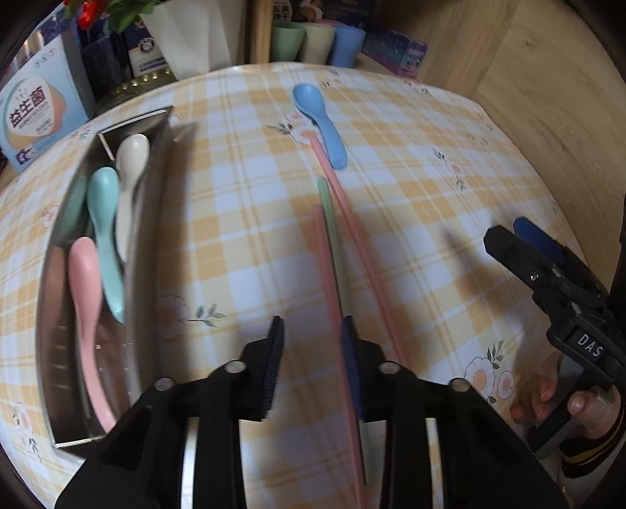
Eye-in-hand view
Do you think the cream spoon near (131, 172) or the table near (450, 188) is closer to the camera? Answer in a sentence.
Between the cream spoon near (131, 172) and the table near (450, 188), the one closer to the camera is the cream spoon.

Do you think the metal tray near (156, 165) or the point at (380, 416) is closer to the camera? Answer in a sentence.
Between the metal tray near (156, 165) and the point at (380, 416), the one closer to the camera is the point at (380, 416).

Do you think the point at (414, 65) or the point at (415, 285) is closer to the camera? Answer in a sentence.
Between the point at (414, 65) and the point at (415, 285), the one closer to the camera is the point at (415, 285).

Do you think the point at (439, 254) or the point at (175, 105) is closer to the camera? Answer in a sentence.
Between the point at (439, 254) and the point at (175, 105), the one closer to the camera is the point at (439, 254).

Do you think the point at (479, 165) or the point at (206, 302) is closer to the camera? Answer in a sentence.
Between the point at (479, 165) and the point at (206, 302), the one closer to the camera is the point at (206, 302).

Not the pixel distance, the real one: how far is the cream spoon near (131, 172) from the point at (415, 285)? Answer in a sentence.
Measured point to point, the cream spoon near (131, 172) and the point at (415, 285) are 9.9 inches apart.

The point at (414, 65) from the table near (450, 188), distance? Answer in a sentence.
The table near (450, 188) lies at a distance from the point at (414, 65) of about 18.3 inches.

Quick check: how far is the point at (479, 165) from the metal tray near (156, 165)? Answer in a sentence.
The direct distance between the point at (479, 165) and the metal tray near (156, 165) works out to 14.9 inches.

